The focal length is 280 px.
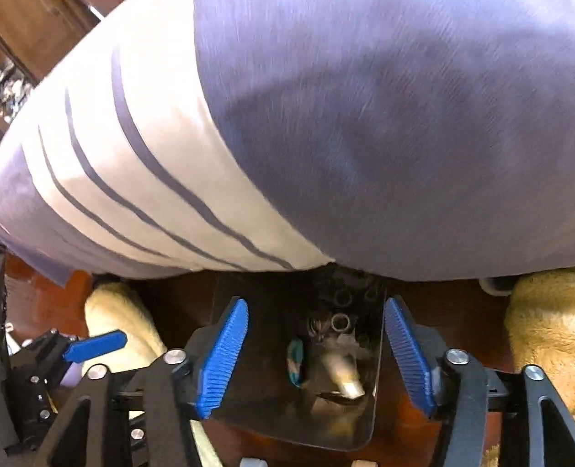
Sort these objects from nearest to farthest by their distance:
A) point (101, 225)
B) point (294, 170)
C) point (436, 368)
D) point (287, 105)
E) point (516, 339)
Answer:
point (436, 368) → point (287, 105) → point (294, 170) → point (101, 225) → point (516, 339)

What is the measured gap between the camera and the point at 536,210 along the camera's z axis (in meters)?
0.10

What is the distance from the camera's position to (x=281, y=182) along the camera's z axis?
0.12 meters

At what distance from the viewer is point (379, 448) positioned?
355 millimetres

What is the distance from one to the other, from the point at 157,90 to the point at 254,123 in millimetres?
47

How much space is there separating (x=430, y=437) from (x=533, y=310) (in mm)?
284

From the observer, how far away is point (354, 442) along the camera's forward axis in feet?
0.70

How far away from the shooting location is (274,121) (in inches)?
3.79

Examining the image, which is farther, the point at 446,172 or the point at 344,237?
the point at 344,237

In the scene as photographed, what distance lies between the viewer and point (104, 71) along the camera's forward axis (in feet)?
0.33

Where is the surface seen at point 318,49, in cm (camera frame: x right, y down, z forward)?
(0.9, -5.9, 7.6)

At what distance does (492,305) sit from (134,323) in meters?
0.69

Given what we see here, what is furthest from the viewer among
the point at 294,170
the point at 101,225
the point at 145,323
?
the point at 145,323

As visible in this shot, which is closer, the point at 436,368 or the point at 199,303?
the point at 436,368

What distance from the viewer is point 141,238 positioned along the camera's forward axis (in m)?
0.21

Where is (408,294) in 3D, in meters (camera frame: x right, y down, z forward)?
(0.211, 0.109, 0.453)

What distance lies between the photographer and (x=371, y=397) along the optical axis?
0.759 feet

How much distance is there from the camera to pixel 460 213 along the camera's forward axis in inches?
4.54

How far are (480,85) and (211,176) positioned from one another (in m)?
0.12

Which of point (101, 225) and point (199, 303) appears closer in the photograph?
point (101, 225)

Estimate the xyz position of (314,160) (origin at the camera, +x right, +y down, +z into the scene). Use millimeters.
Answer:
(10, -29, 107)

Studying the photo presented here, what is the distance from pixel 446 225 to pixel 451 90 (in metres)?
0.08
